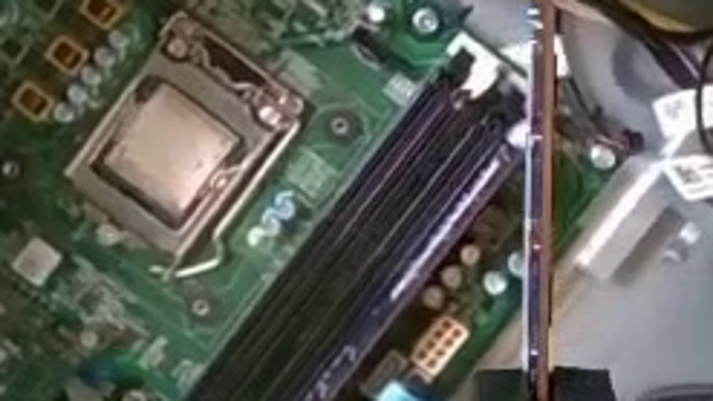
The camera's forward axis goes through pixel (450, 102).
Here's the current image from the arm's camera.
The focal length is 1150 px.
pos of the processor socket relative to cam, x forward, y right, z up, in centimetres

(36.1, -7.9, -0.6)

